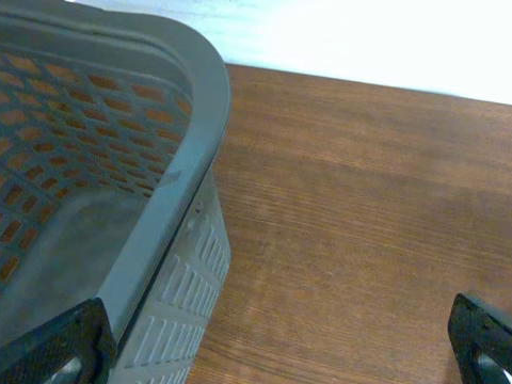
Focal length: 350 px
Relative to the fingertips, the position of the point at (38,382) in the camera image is lower.
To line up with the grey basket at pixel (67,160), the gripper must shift left.
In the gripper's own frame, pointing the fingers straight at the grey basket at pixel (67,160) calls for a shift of 25.1 cm left and 7.1 cm down.
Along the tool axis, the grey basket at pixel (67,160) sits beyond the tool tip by 30.9 cm.
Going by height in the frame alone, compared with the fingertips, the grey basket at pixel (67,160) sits higher.
